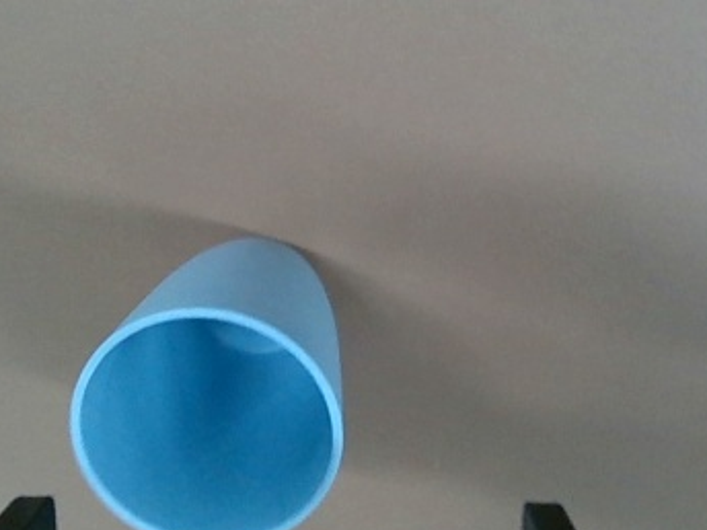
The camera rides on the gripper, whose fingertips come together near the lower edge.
the light-blue cup at 208,403 forward distance from tips along the tool axis	133 mm
side shift to align with the light-blue cup at 208,403	Left 40 mm
